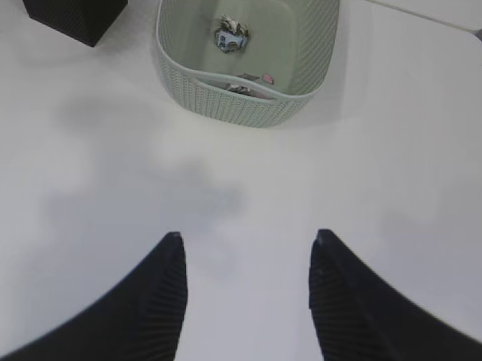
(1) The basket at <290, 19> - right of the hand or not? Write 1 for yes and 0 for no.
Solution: 1
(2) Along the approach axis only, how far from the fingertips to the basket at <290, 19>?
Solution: 388 mm
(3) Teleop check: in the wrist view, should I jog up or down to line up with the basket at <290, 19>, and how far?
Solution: up 33 mm
